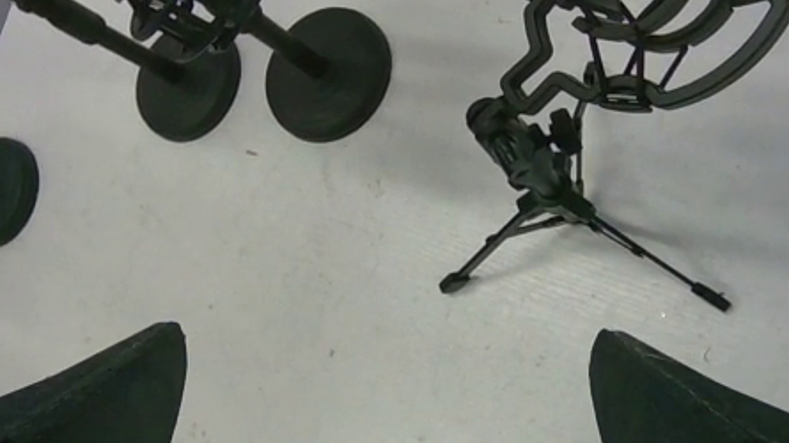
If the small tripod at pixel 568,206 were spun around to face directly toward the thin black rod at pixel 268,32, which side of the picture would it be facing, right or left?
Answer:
Left
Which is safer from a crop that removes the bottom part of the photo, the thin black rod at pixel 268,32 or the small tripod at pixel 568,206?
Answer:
The thin black rod
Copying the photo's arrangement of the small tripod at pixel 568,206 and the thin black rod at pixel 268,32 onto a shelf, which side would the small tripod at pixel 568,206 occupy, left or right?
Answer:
Right
